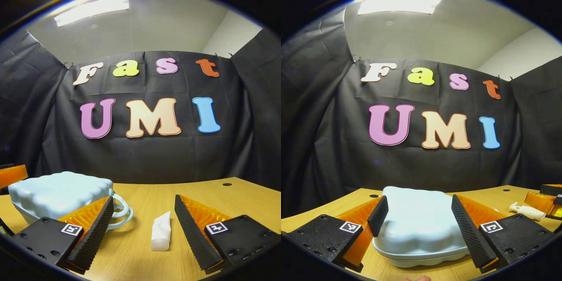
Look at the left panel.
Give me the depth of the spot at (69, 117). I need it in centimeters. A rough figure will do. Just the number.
89
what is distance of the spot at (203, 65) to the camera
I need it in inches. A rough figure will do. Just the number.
36
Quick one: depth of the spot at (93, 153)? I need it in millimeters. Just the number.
868
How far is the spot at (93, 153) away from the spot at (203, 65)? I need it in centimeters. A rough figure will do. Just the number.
137
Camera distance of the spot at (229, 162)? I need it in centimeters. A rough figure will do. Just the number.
73
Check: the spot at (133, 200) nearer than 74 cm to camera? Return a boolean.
True
